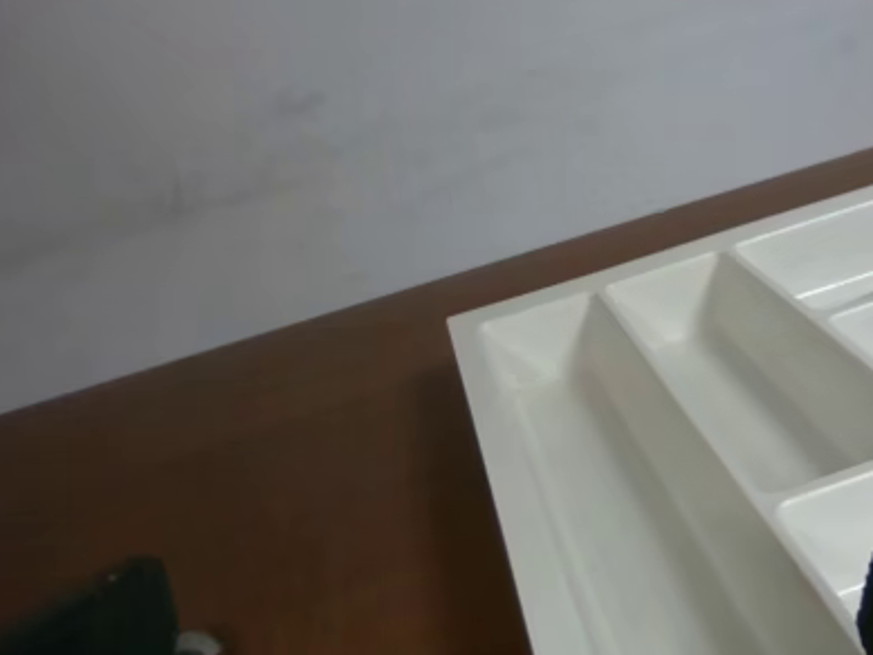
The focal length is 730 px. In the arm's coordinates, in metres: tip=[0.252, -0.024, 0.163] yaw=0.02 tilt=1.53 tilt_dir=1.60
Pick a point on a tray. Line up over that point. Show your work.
Tray: at (708, 534)
Where the gripper would land: below the picture
Offset right in the picture ≈ 0.041 m
Offset up in the picture ≈ 0.159 m
Picture right, in the arm's axes = (cos(yaw), sin(yaw)) = (cos(0.02), sin(0.02)) = (1.000, 0.020)
Picture up, in the arm's axes = (-sin(yaw), cos(yaw)) = (-0.020, 1.000)
Move = offset right × picture right + offset up × picture up = 0.041 × (1.000, 0.020) + 0.159 × (-0.020, 1.000) = (0.038, 0.160) m
Goal = tip + move = (0.252, -0.024) + (0.038, 0.160) = (0.290, 0.136) m
Length of the move = √(0.038² + 0.160²) = 0.164 m
Lined up before moving (within 0.02 m)? 0.164 ≥ 0.02, so no
